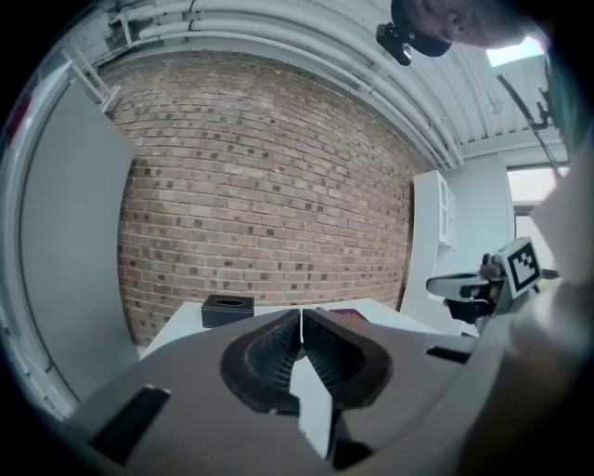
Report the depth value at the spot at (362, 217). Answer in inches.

about 37.2 in

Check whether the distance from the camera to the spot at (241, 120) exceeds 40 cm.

yes

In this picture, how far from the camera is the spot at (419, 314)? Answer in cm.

about 91.5 cm

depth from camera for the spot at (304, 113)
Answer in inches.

about 29.4 in

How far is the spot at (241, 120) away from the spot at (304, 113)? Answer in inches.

about 16.4 in

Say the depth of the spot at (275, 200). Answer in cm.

about 72.0 cm

